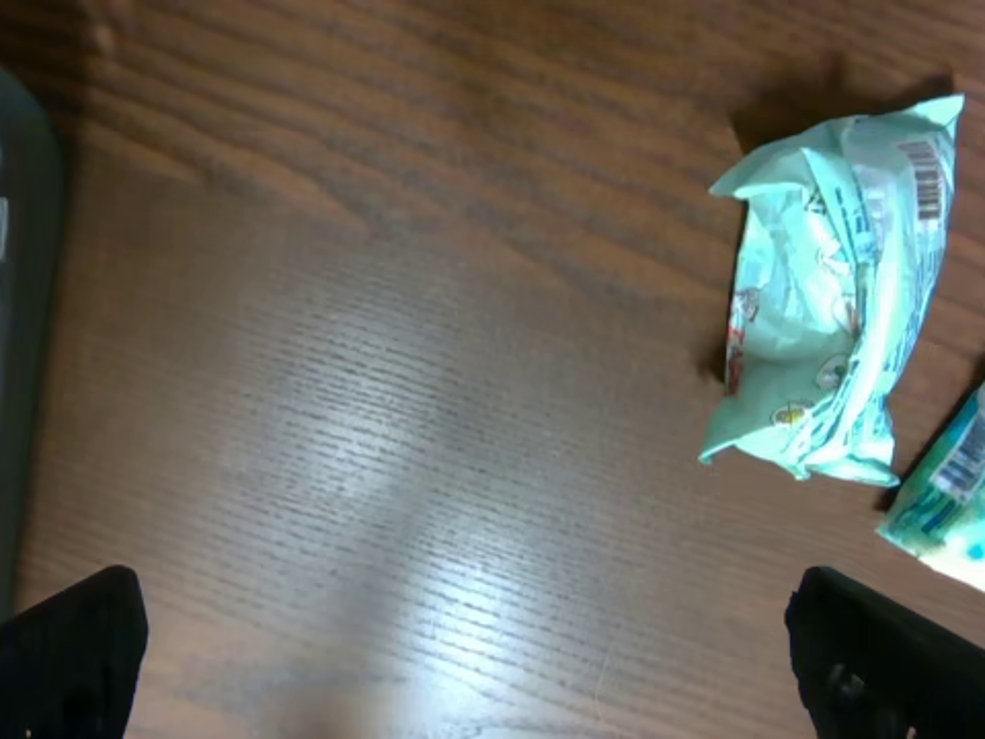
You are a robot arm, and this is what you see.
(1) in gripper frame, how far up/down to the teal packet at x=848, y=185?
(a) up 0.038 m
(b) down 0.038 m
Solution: (a)
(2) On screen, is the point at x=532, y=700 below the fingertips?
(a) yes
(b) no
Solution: (a)
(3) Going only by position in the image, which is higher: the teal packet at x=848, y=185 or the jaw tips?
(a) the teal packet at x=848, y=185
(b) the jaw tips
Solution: (a)
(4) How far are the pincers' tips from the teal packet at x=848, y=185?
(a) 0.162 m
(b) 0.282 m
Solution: (a)
